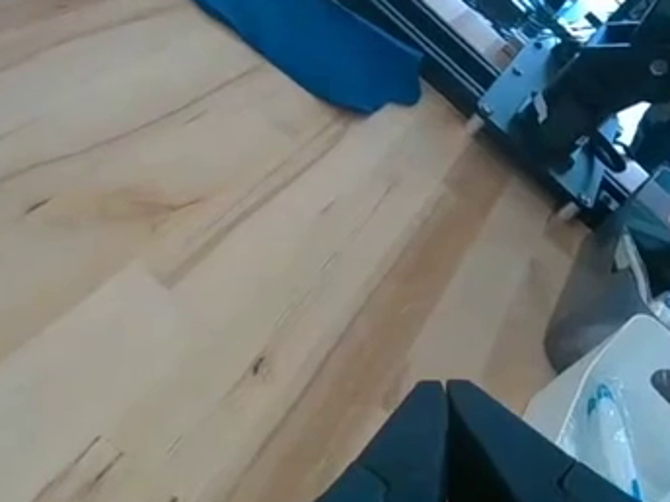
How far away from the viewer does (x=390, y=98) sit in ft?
1.572

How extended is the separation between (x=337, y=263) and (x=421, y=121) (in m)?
0.182

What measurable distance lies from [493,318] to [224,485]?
210mm

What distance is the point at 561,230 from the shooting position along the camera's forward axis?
0.501 meters

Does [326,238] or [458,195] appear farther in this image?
[458,195]

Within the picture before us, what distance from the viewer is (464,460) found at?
0.272 ft

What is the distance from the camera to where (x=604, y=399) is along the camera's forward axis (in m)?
0.330

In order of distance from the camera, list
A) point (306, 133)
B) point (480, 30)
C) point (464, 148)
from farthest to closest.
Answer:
point (480, 30), point (464, 148), point (306, 133)

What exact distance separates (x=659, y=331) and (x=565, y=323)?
9.0 centimetres

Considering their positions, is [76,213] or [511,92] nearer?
[76,213]

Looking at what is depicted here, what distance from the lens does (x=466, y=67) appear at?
0.548m

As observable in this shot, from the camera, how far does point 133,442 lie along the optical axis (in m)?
0.246

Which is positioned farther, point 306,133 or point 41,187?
point 306,133

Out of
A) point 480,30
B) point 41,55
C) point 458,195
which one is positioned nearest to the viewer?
point 41,55

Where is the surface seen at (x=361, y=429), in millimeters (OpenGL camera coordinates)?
(13, -85, -298)

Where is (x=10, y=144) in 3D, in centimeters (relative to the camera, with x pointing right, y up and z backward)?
(-14.4, 4.7, -29.9)

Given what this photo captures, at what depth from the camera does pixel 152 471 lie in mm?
243

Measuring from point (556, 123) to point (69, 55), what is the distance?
0.349 metres

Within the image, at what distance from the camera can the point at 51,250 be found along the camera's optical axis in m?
0.279

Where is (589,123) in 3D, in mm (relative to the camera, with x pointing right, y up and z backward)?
(203, 102, -491)

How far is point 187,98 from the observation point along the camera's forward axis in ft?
1.233

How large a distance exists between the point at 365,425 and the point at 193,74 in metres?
0.229

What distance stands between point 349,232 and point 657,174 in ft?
0.948
